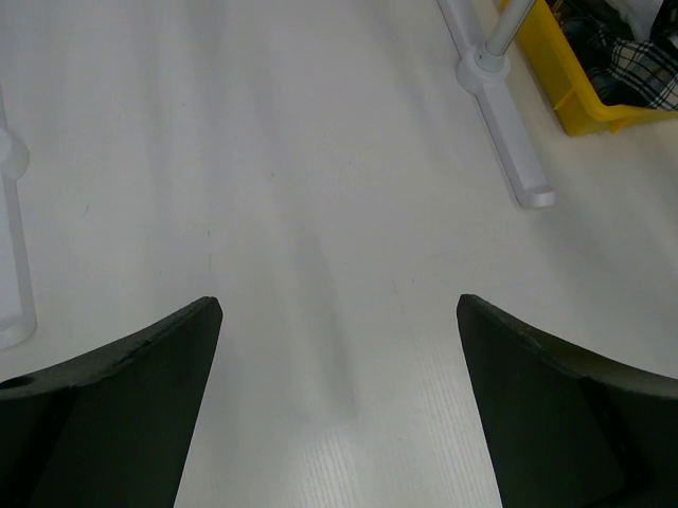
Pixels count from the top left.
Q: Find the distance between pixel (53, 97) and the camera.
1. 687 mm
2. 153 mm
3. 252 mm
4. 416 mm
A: 4
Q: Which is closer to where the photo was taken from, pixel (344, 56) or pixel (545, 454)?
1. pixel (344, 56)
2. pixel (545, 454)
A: 2
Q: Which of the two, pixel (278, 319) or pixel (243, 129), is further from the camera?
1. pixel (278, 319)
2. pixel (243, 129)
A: 2
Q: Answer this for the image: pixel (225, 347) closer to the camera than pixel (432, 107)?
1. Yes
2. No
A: 1
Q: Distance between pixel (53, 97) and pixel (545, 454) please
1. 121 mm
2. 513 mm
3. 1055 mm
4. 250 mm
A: 2
